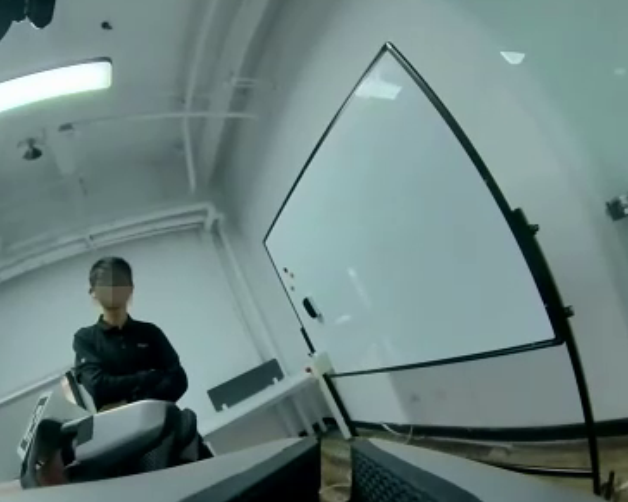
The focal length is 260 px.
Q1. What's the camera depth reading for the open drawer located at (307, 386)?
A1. Not visible.

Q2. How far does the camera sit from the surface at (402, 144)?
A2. 29.3 inches.

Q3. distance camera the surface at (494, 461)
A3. 37.9 inches.

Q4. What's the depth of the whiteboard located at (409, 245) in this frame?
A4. 31.5 inches.

